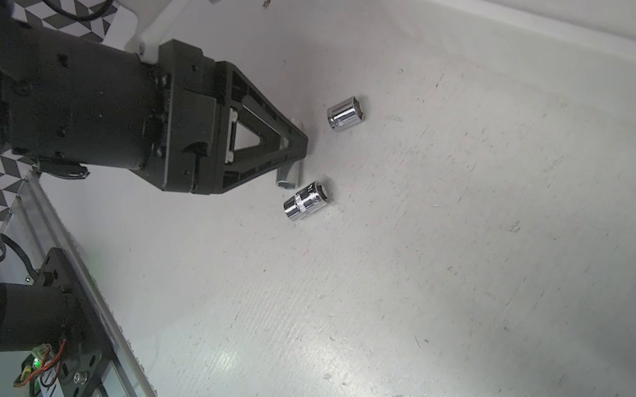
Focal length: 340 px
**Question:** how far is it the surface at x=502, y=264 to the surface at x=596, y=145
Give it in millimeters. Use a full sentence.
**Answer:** Going straight from the surface at x=502, y=264 to the surface at x=596, y=145 covers 67 mm.

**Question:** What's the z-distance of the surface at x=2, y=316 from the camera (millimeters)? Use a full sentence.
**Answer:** Along the camera's viewing axis, the surface at x=2, y=316 is 300 mm out.

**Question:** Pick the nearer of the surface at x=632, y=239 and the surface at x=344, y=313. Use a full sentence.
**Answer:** Checking the surface at x=632, y=239 against the surface at x=344, y=313, the one with less depth is the surface at x=632, y=239.

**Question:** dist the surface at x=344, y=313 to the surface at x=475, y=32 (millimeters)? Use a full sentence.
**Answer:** The distance from the surface at x=344, y=313 to the surface at x=475, y=32 is 152 mm.

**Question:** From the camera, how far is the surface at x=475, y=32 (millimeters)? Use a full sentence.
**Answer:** The distance from the camera to the surface at x=475, y=32 is 159 mm.

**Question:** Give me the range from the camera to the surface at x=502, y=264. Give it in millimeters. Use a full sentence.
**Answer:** The depth at the surface at x=502, y=264 is 170 mm.

